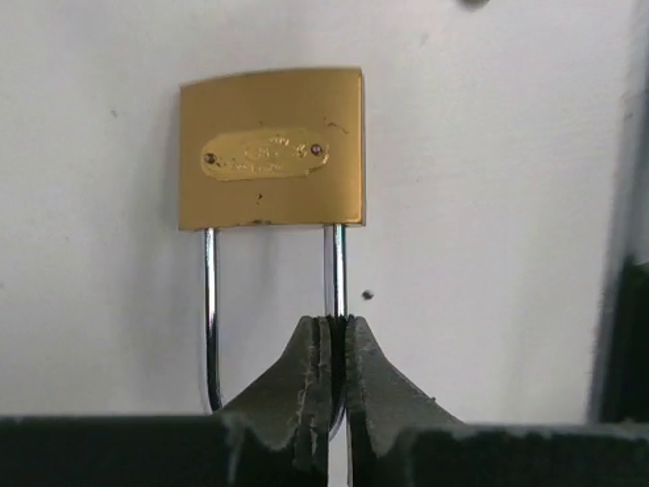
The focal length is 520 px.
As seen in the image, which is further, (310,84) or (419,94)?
(419,94)

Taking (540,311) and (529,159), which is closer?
(529,159)

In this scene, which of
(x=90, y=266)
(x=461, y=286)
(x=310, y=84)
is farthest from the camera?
(x=461, y=286)

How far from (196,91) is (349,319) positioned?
0.078m

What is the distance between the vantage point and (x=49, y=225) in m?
0.174

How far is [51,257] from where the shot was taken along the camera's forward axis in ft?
0.584

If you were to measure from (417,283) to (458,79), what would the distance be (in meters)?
0.079

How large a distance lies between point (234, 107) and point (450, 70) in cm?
8.1

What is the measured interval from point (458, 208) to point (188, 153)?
105 millimetres

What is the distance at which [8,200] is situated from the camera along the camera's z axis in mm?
170

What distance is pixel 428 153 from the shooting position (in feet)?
0.626

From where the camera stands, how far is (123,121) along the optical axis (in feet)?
0.551

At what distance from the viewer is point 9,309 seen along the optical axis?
0.181 meters

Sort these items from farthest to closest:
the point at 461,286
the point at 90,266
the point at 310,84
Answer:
the point at 461,286
the point at 90,266
the point at 310,84

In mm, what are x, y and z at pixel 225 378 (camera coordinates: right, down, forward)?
(-40, 55, 207)

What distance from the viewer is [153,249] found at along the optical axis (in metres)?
0.184

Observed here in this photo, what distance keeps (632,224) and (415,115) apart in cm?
11.6

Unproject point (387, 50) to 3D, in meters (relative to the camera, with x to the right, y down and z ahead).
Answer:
(0.021, -0.065, 0.176)

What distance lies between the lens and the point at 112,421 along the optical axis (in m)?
0.034

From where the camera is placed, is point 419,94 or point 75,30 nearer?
point 75,30

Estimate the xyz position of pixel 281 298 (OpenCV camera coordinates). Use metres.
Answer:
(-0.017, 0.021, 0.200)

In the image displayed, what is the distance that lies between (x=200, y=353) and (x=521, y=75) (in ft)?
0.523

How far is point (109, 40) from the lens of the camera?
16.0 cm
